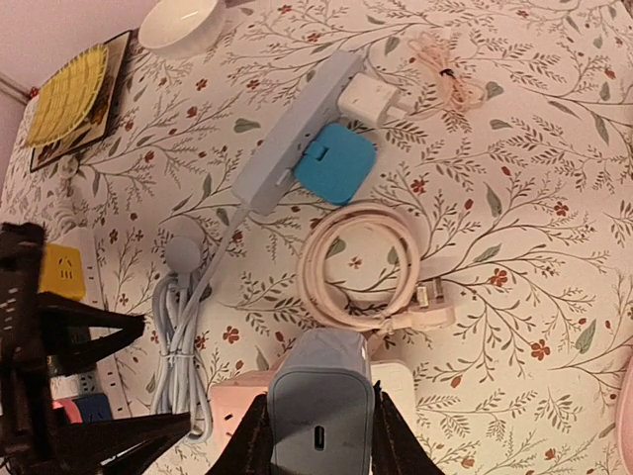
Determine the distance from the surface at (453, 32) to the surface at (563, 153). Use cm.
18
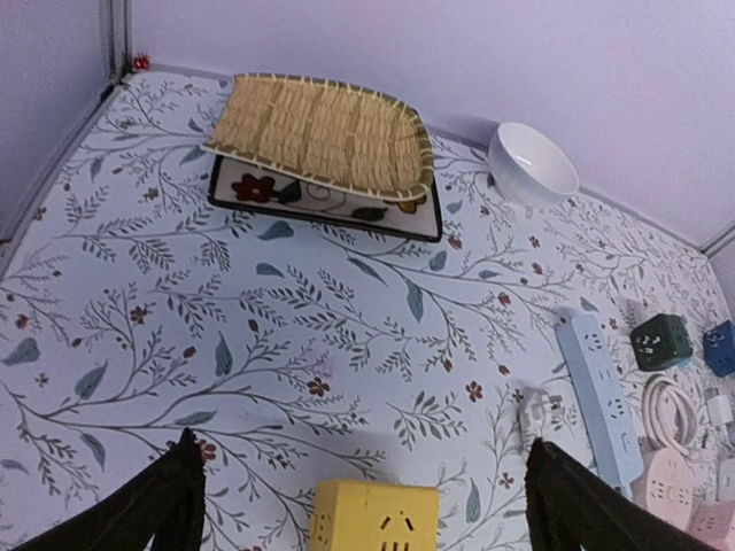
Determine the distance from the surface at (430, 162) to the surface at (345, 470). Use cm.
28
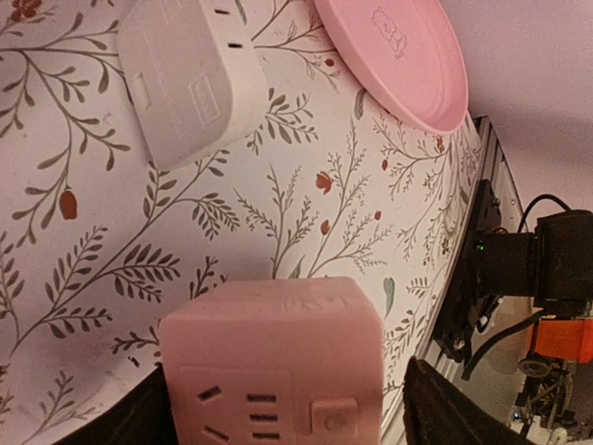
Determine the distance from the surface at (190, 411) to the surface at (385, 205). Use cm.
17
